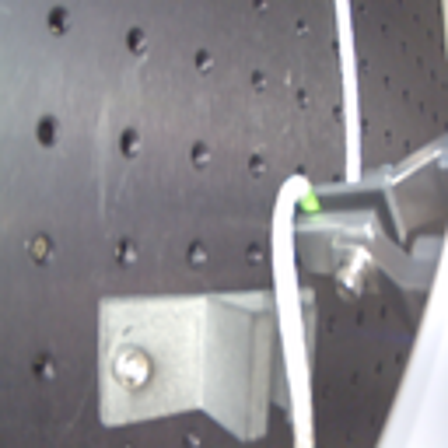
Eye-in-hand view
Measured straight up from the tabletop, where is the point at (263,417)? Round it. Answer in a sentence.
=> Its height is 1 inch.
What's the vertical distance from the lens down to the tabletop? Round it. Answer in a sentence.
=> The camera is at 4 inches.
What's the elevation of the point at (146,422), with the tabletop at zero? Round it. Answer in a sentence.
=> Its height is 0 inches.
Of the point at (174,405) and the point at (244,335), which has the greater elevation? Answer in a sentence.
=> The point at (244,335) is higher.
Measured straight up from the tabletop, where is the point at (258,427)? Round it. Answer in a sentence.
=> Its height is 1 inch.
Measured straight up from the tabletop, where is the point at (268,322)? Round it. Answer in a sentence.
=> Its height is 1 inch.
